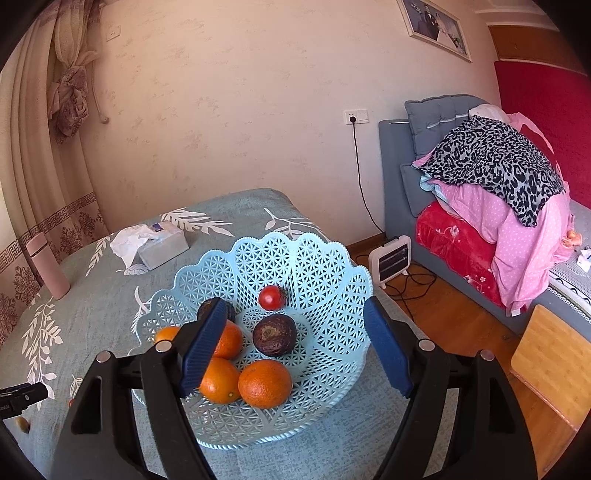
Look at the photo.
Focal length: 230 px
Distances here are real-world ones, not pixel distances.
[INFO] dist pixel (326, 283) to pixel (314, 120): 115.6 cm
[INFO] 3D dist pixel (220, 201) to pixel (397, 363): 54.4 cm
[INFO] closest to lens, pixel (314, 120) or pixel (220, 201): Pixel (220, 201)
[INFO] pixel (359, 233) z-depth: 153.0 cm
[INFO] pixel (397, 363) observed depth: 6.8 cm
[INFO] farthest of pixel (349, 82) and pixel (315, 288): Pixel (349, 82)
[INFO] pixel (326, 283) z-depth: 21.0 cm
